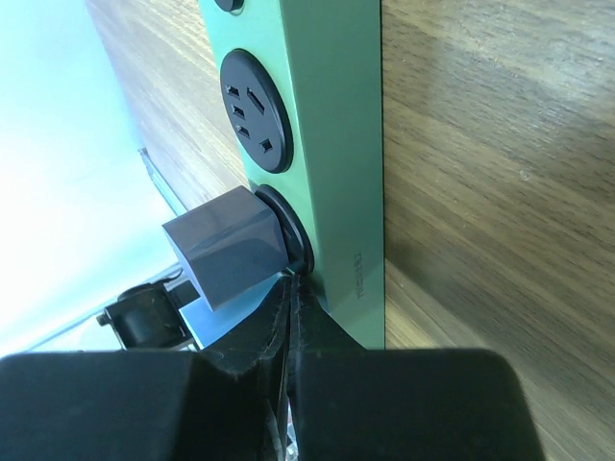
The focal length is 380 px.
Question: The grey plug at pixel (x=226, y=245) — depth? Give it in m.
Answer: 0.125 m

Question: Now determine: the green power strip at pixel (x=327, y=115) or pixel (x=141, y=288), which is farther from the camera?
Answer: pixel (x=141, y=288)

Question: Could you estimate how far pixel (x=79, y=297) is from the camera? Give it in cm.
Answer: 75.5 cm

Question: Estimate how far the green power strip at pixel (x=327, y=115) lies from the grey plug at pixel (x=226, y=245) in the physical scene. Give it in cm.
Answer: 5.4 cm

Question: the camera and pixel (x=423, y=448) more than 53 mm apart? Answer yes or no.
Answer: no

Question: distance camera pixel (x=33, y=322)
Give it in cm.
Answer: 72.5 cm

